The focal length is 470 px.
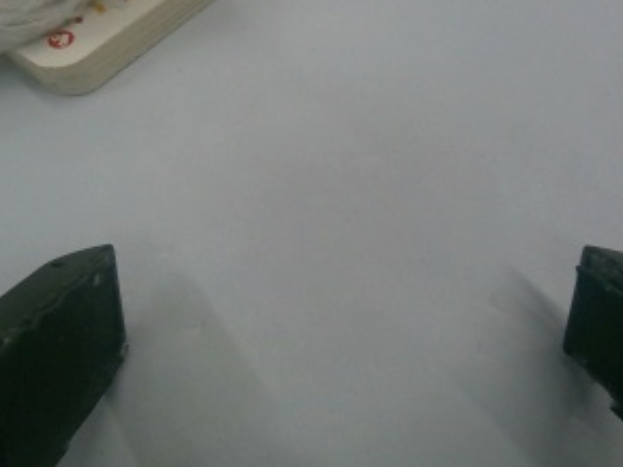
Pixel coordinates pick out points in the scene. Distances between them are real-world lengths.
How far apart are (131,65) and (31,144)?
0.037m

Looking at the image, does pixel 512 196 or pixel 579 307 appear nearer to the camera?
pixel 579 307

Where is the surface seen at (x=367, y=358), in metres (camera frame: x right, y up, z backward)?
(0.012, -0.027, -0.099)

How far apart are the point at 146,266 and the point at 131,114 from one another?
0.047 meters

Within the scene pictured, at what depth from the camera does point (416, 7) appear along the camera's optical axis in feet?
0.495

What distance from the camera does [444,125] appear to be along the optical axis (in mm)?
129

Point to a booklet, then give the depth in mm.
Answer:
(129,22), 131 mm

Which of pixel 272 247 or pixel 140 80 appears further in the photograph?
pixel 140 80

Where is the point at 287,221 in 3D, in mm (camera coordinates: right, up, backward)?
(-6, 3, -114)

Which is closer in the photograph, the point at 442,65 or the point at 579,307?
the point at 579,307

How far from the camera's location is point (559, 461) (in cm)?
9.1

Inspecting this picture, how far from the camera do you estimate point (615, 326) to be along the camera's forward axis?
7.6cm

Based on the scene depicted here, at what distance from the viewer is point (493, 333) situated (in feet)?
0.335

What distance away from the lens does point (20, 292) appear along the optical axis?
67 millimetres

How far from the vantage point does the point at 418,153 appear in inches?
4.89

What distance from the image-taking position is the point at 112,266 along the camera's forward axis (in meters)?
0.080

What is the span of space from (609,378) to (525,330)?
0.024 m

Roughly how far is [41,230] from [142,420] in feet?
0.175
